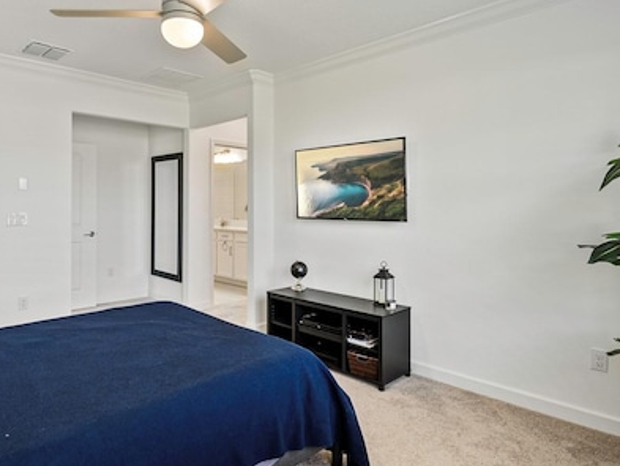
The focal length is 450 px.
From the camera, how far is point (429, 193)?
3.41 metres

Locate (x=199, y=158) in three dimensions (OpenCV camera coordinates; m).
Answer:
(-1.33, -0.89, 5.19)

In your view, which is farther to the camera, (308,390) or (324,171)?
(324,171)

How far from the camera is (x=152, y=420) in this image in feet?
4.86

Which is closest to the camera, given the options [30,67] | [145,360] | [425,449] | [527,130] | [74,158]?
[145,360]

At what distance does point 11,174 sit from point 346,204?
2.92 metres

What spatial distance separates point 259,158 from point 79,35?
1.88 metres

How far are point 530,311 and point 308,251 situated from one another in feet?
6.04

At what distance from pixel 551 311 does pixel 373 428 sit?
1283 mm

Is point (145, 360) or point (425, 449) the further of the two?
point (425, 449)

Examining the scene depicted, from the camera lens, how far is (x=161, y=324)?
2.42m

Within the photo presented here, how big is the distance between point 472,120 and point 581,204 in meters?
0.85

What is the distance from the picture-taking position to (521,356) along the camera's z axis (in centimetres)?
307

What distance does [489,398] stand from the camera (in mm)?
3184

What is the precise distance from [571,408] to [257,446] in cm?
204

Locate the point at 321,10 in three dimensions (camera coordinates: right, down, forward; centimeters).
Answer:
(6, -147, 292)

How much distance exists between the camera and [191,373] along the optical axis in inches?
70.0

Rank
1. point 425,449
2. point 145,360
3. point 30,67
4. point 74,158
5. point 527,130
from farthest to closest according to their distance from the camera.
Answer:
1. point 74,158
2. point 30,67
3. point 527,130
4. point 425,449
5. point 145,360

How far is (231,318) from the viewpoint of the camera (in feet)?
16.3

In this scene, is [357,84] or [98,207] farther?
[98,207]

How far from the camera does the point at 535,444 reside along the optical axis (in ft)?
8.60

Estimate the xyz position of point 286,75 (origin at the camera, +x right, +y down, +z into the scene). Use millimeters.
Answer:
(-243, -1510, 4212)

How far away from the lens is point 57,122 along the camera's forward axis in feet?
12.7
